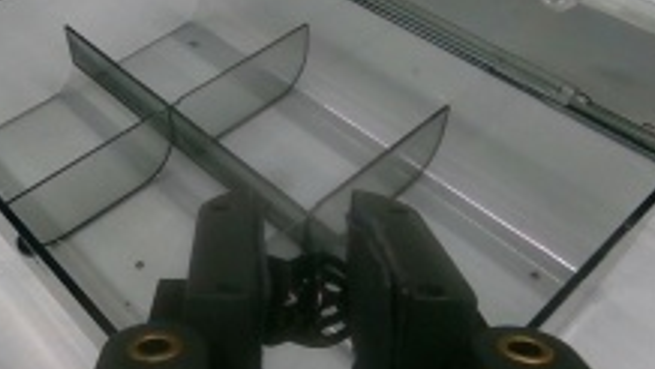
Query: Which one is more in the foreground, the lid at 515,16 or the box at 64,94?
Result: box
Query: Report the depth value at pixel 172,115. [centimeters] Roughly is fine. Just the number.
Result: 20
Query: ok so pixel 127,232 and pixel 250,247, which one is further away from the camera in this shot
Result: pixel 127,232
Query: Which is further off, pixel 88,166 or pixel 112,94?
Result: pixel 112,94
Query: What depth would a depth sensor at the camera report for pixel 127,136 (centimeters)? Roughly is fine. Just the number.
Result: 19
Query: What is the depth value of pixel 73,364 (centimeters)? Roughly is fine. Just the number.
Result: 16
